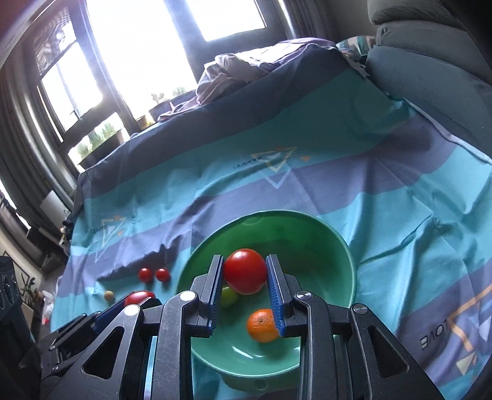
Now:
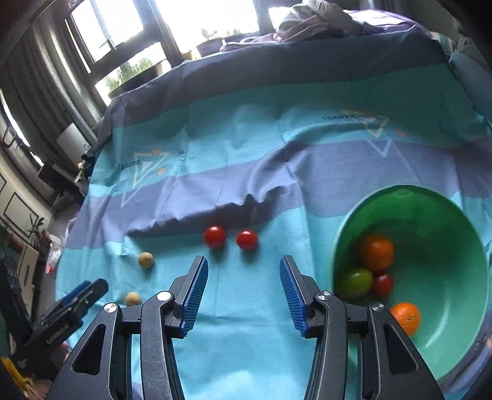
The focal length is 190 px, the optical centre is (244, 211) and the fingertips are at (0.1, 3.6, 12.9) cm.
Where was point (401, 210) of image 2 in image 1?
[262, 234]
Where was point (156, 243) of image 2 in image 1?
[114, 284]
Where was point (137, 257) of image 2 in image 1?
[103, 294]
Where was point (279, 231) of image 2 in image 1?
[178, 266]
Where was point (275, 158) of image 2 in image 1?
[186, 214]
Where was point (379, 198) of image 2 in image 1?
[231, 229]
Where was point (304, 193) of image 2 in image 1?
[197, 236]
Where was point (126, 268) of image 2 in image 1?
[97, 303]
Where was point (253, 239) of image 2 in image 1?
[166, 274]
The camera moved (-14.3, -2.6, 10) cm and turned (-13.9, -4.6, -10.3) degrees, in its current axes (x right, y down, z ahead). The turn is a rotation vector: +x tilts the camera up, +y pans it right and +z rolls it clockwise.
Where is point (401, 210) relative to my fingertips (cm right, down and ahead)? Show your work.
Match in image 1: (262, 234)
Lens distortion: too large to triangulate
Estimated depth ≈ 17.3 cm
Right of the camera ≈ 19.0 cm
Down from the camera ≈ -0.1 cm
Offset = (right, down, depth) - fingertips = (19.0, -0.1, 17.3) - (0.1, 3.6, 12.9) = (18.9, -3.7, 4.4) cm
Between the fingers? no
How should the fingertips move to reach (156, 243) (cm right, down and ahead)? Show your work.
Match in image 1: (114, 284)
Lens distortion: too large to triangulate
Estimated depth ≈ 28.8 cm
Right of the camera ≈ -14.6 cm
Down from the camera ≈ 5.3 cm
Offset = (right, down, depth) - fingertips = (-14.6, 5.3, 28.8) - (0.1, 3.6, 12.9) = (-14.7, 1.7, 15.9) cm
Between the fingers? no
